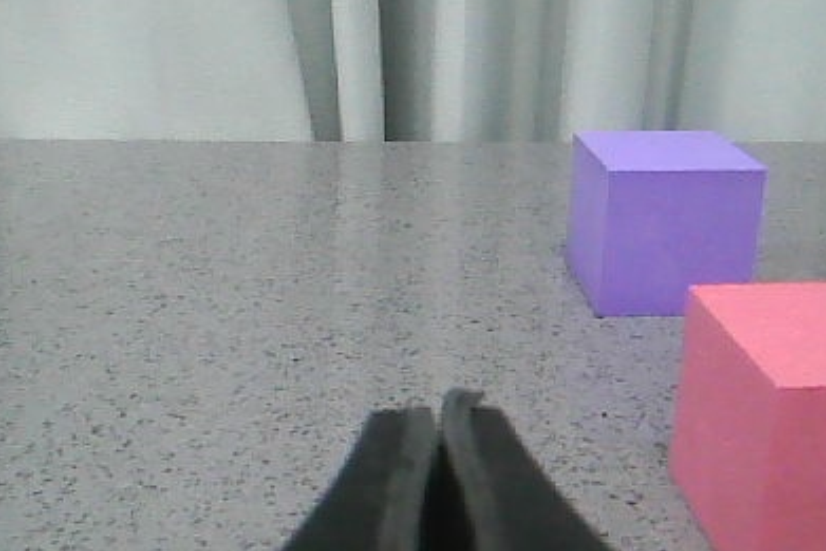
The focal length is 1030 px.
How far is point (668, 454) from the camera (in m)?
0.30
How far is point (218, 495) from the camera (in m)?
0.29
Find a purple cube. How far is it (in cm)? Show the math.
Pixel: (668, 203)
Edges: (569, 223), (759, 223)
Apparent span = 759 - 569 = 190 px
Actual span ≈ 7.9 cm
Distance = focal length * actual span / apparent span = 1030 * 7.9 / 190 = 42.8 cm
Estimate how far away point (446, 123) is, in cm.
66.9
